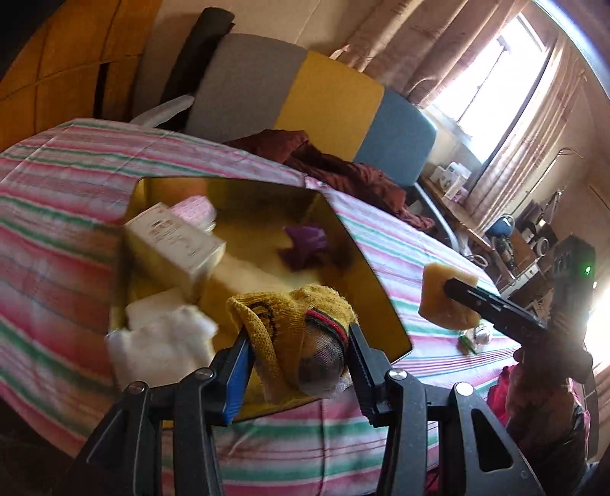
From this vantage point, how far off is the purple wrapper? Answer in a sentence.

The camera is 11.9 inches from the purple wrapper.

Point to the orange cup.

There isn't an orange cup in this view.

Which of the gold tin box near x=348, y=280 and the spot at x=452, y=121 is the camera farther from? Answer in a sentence.

The spot at x=452, y=121 is further away.

Can you tell if the spot at x=132, y=345 is closer to the camera than the spot at x=297, y=107? Answer yes or no.

Yes

i need the depth for the cream carton
Answer in a sentence.

The depth is 7.5 inches.

